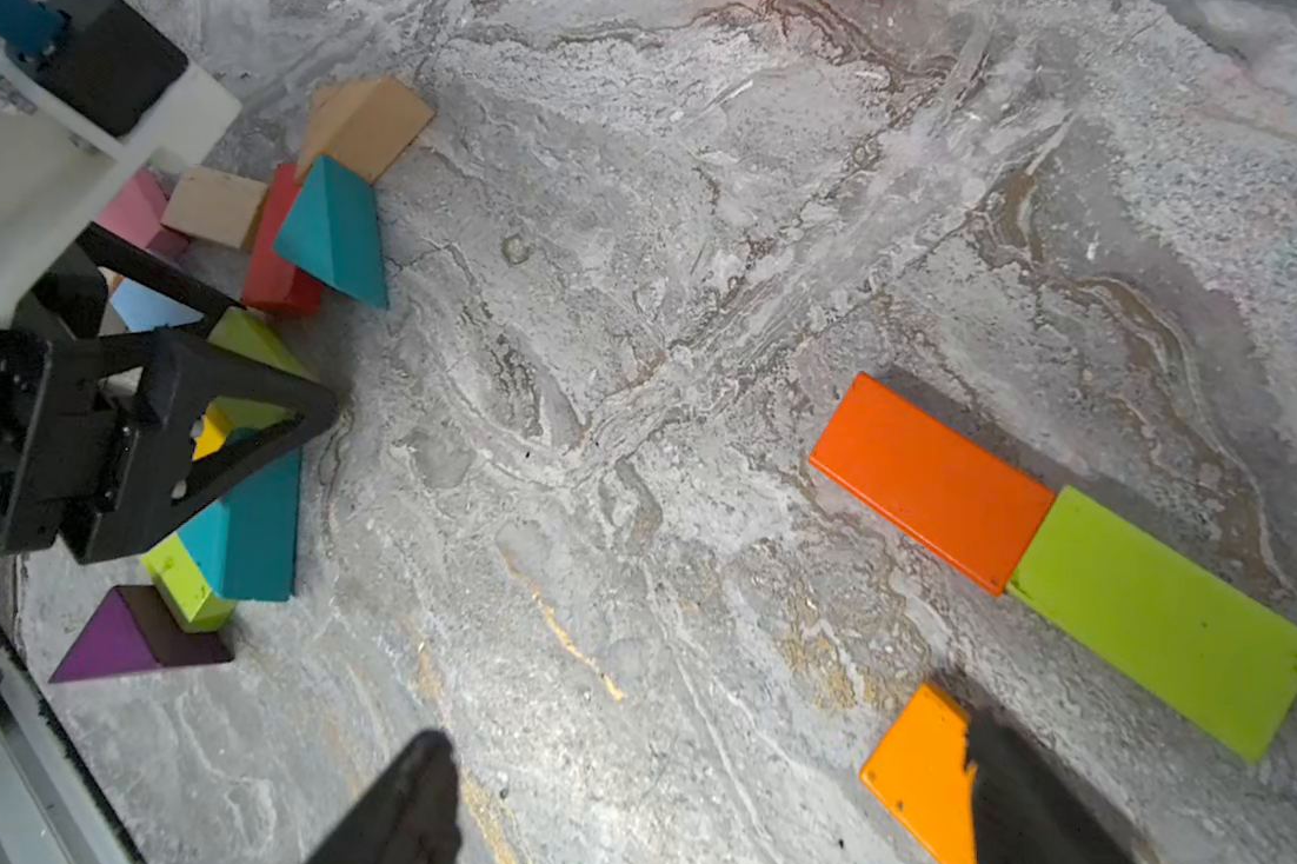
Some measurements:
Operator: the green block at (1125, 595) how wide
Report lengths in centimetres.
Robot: 2.9 cm.
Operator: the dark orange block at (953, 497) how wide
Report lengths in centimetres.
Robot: 2.8 cm.
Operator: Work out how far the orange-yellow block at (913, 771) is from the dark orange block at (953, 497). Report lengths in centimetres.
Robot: 6.4 cm.
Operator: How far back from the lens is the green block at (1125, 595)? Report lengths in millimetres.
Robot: 190 mm.
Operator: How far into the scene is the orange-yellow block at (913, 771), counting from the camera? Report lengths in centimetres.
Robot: 19.7 cm.
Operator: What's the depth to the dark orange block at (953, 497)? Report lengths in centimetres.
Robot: 21.0 cm.
